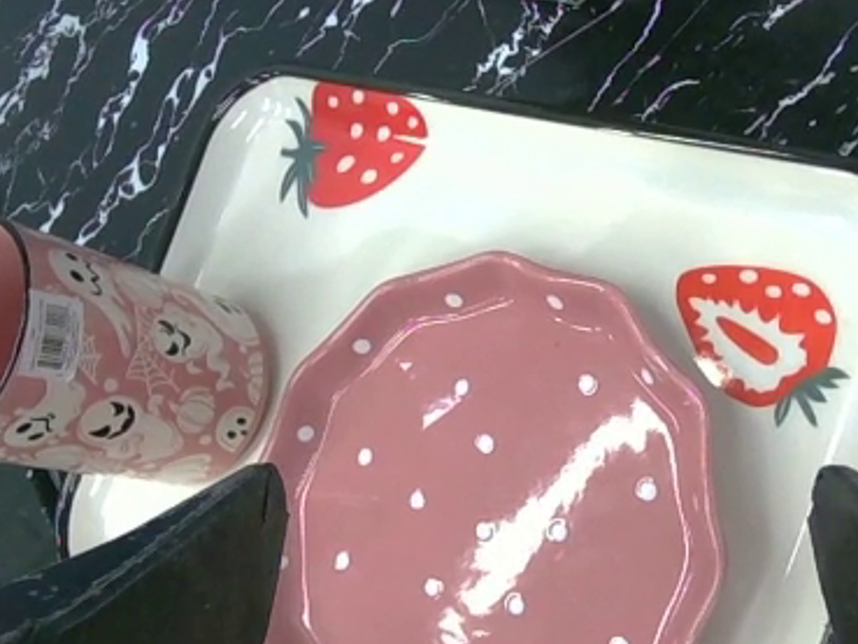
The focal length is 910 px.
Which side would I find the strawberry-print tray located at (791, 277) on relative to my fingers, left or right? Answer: right
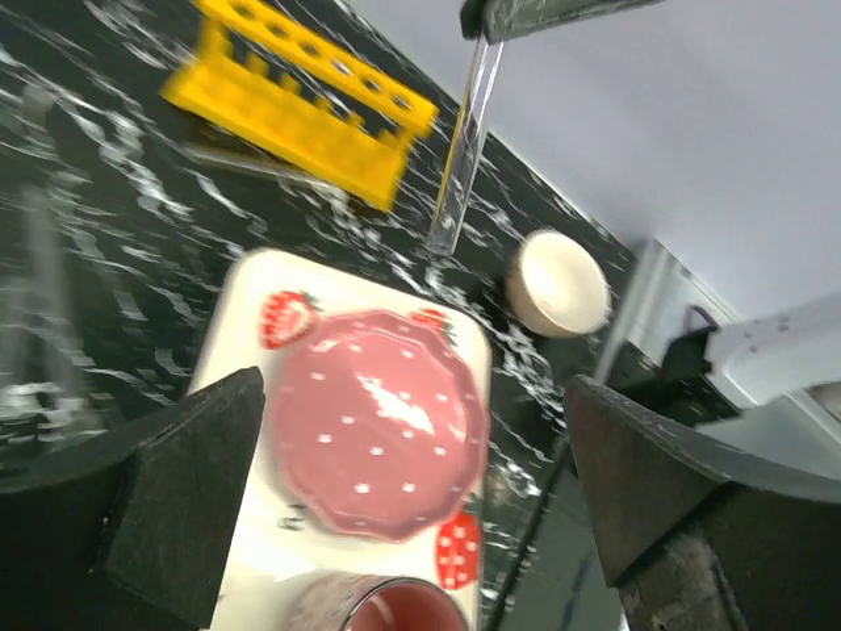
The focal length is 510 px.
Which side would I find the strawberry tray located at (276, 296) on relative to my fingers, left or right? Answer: left
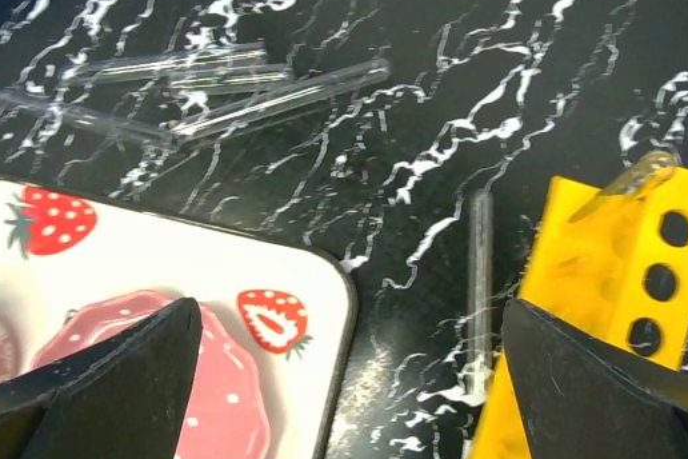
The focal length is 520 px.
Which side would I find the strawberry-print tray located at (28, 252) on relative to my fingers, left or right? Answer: left
